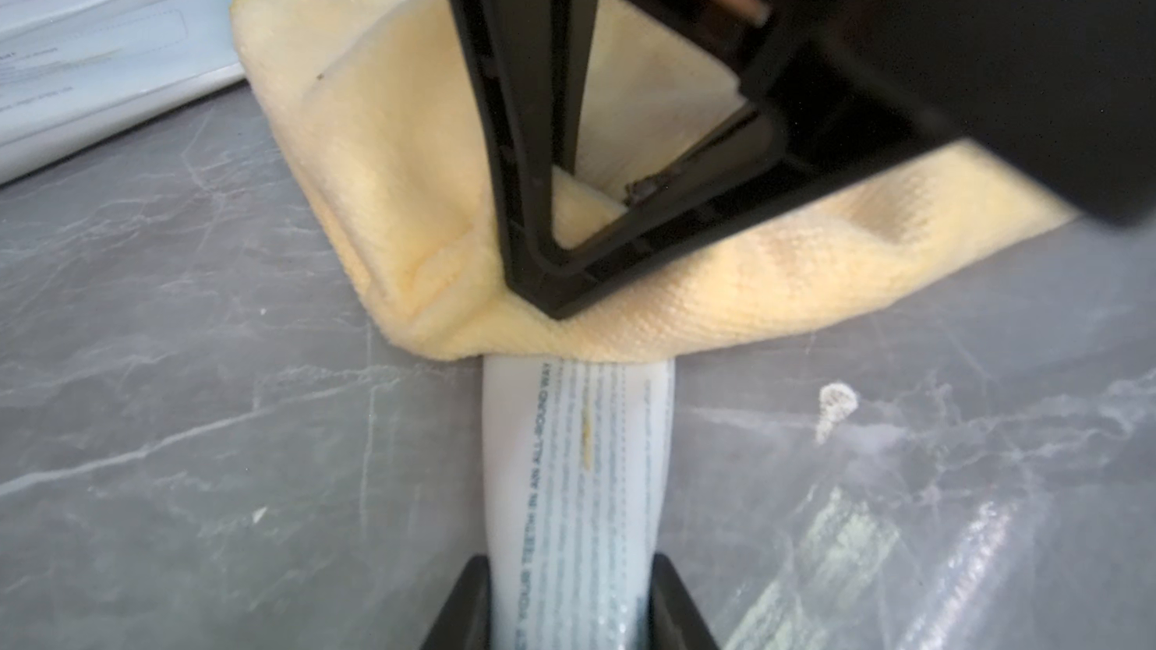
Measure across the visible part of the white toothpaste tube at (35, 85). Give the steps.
True size ≈ 3.9 cm
Edges: (15, 37), (64, 155)
Apparent size = √((64 − 15)² + (155 − 37)²) = 128 px
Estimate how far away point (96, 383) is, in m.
0.128
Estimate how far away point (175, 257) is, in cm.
14.3
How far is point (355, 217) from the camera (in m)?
0.105
